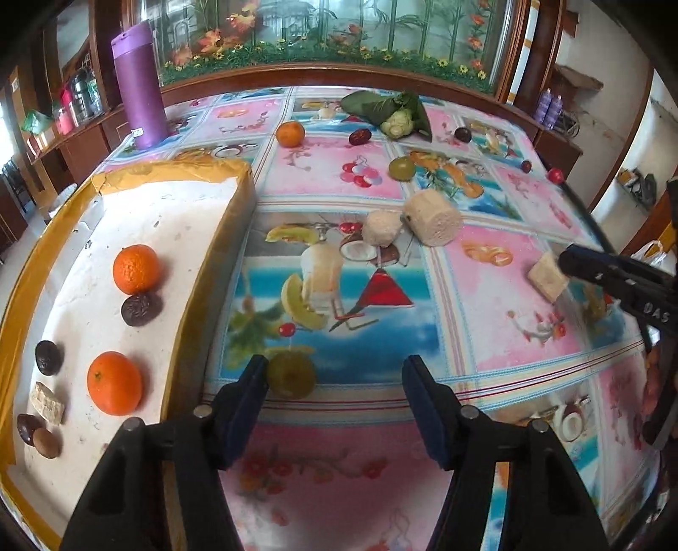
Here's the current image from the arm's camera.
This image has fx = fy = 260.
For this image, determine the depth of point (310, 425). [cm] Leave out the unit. 11.3
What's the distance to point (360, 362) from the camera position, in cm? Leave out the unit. 13.3
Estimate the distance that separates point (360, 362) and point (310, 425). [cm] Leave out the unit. 4.2
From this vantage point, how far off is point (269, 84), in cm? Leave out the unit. 82.8
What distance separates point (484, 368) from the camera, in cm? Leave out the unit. 13.3
